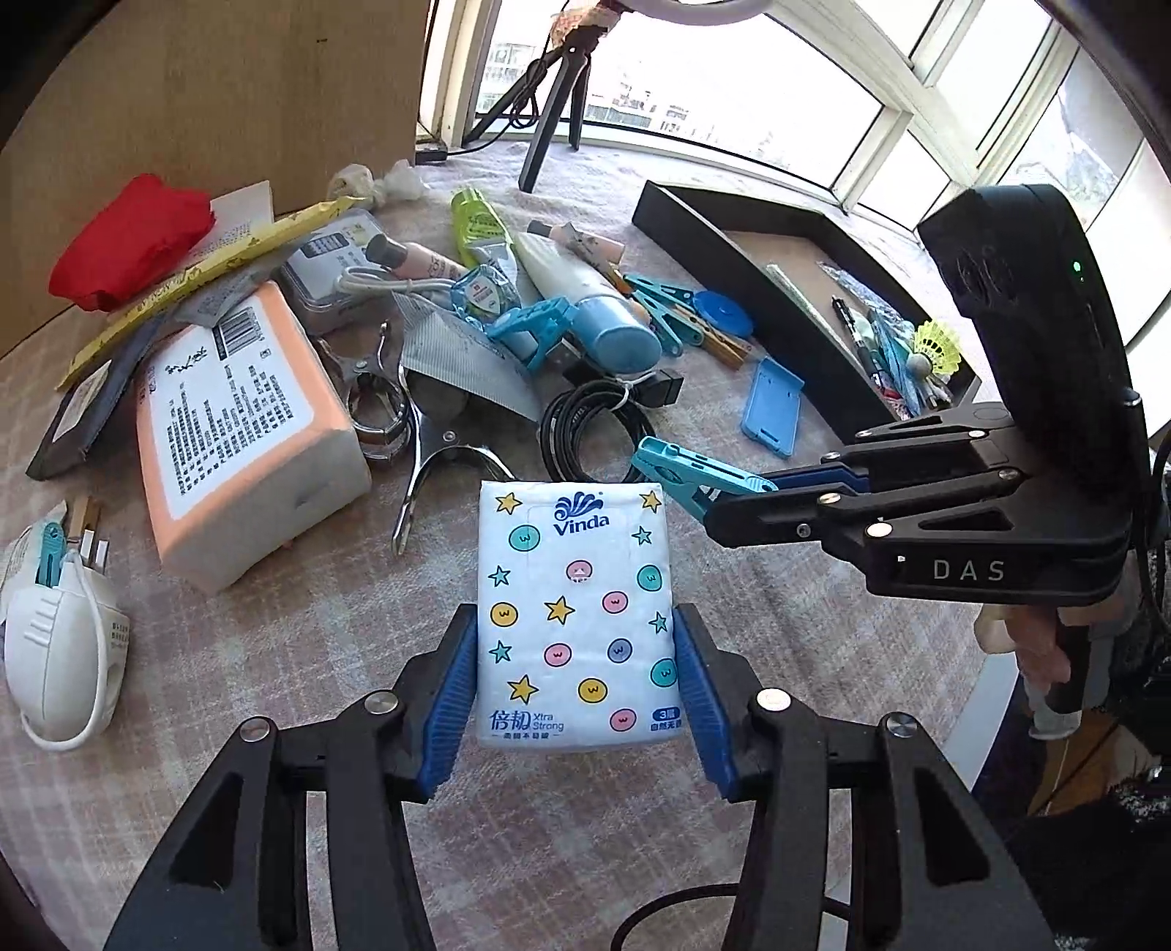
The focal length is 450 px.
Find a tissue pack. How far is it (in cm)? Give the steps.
Position in the image: (575, 615)
Edge pixels: (478, 617), (672, 617)
Span in the image = 672 - 478 = 194 px
Actual span: about 5.0 cm
Distance = focal length * actual span / span in the image = 450 * 5.0 / 194 = 11.6 cm
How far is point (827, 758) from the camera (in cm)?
6.3
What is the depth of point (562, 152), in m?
0.419
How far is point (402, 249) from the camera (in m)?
0.186
